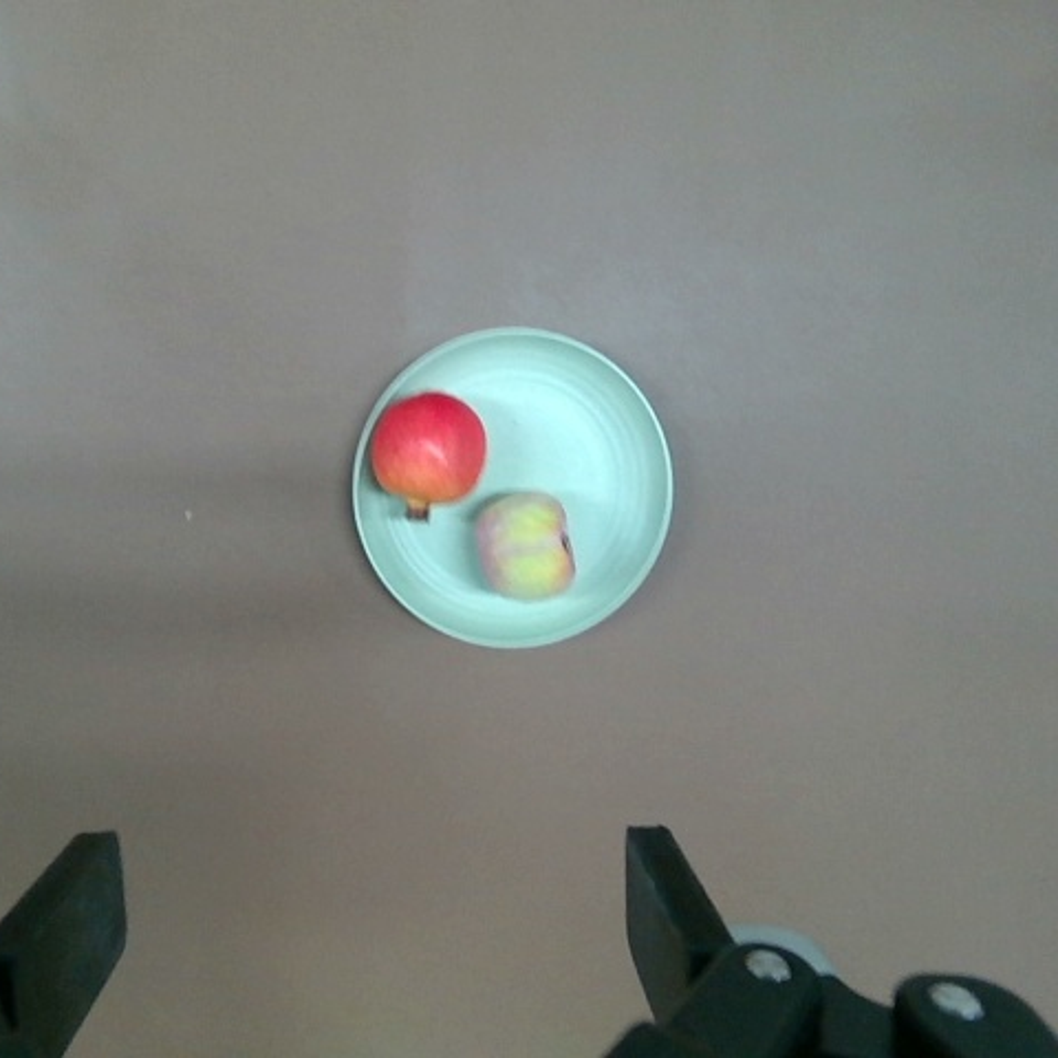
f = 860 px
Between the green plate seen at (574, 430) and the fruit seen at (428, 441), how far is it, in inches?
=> 4.7 in
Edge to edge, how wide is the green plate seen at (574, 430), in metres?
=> 0.226 m
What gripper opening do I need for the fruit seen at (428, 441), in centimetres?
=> 7.9 cm
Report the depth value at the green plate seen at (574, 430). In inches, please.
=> 24.1 in
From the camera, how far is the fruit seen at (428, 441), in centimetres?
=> 55.6 cm
